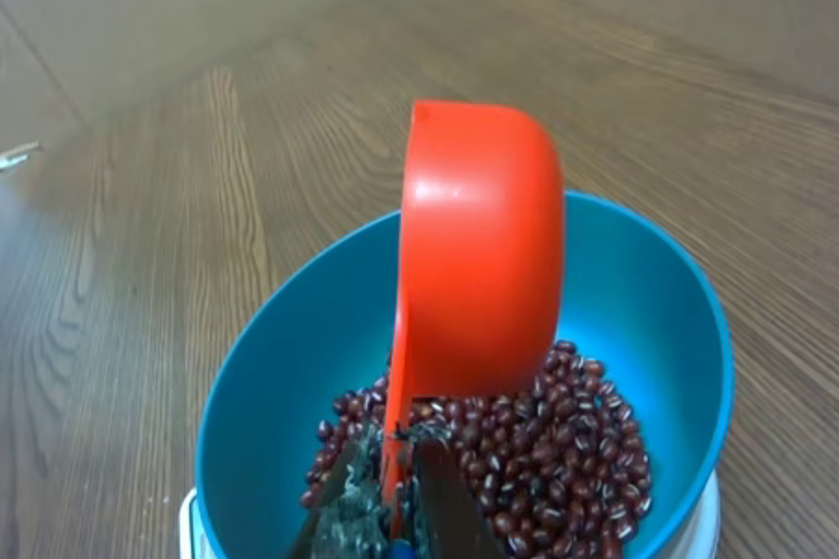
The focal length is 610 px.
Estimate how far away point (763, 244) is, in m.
0.31
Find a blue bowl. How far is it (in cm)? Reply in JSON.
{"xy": [641, 311], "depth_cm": 21.2}
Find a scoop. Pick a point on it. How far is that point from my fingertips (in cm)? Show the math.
Where the fingertips would meet: at (409, 467), depth ≈ 9.5 cm
Scoop: at (483, 190), depth ≈ 10.3 cm
Forward = object depth − fingertip depth = 10.3 − 9.5 = 0.8 cm
Right of the fingertips ≈ 1.3 cm
Down from the fingertips ≈ -4.4 cm
Total distance = √(forward² + right² + down²) = √(0.8² + 1.3² + (-4.4)²) = 4.7 cm
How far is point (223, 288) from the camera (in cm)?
44.4
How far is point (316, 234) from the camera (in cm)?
45.6
